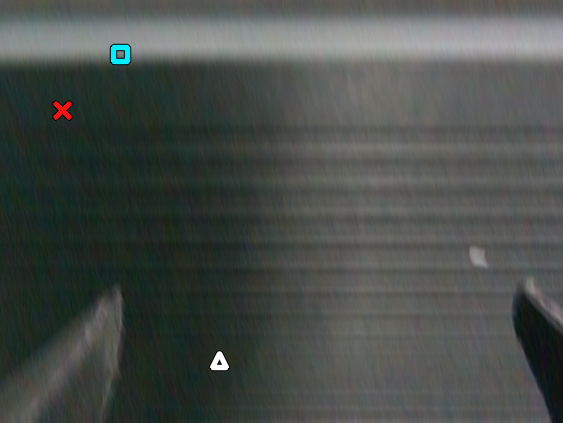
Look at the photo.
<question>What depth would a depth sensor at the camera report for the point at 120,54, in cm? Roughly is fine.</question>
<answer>The point at 120,54 is at a depth of 27 cm.</answer>
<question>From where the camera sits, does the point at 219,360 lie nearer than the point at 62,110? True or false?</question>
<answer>false</answer>
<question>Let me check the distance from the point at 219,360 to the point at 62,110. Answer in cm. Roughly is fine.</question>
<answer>The direct distance between the point at 219,360 and the point at 62,110 works out to 22 cm.</answer>
